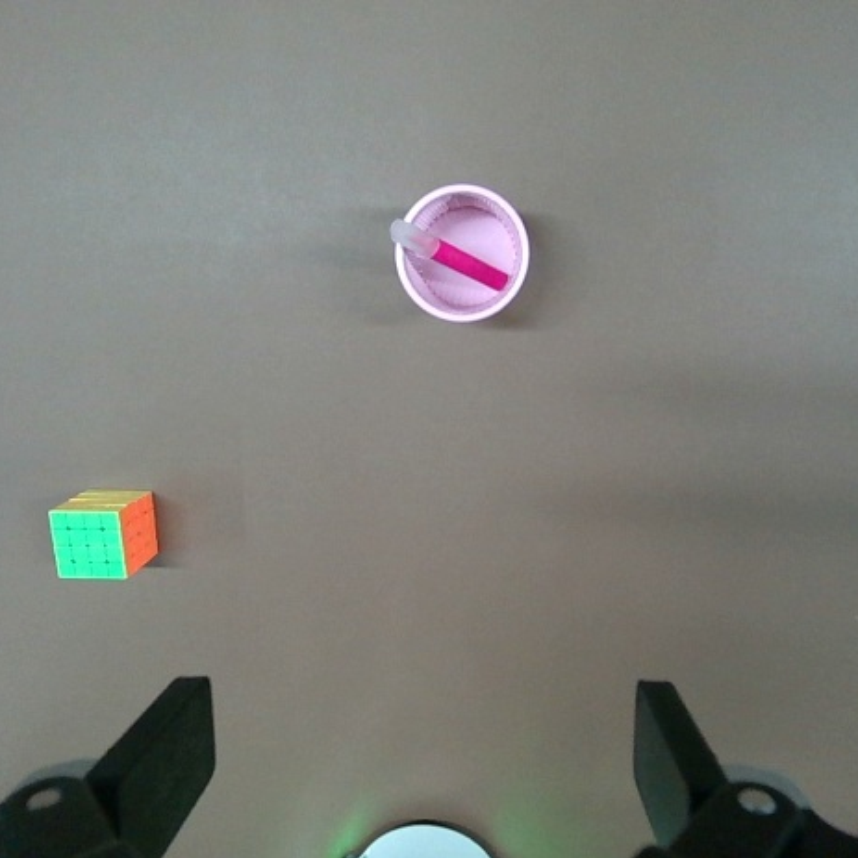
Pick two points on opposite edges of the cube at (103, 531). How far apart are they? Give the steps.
True span ~ 7.4 cm
Opposite edges: (103, 492), (103, 579)
Span in pixels = 579 - 492 = 87 px
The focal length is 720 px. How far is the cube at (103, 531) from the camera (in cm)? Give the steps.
Depth = focal length * true span / span in pixels = 720 * 7.4 / 87 = 61.2 cm
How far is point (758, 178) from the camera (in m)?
0.552
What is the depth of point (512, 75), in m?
0.540
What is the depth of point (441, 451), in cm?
61.3
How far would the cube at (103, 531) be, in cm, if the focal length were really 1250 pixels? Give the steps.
Depth = focal length * true span / span in pixels = 1250 * 7.4 / 87 = 106.3 cm
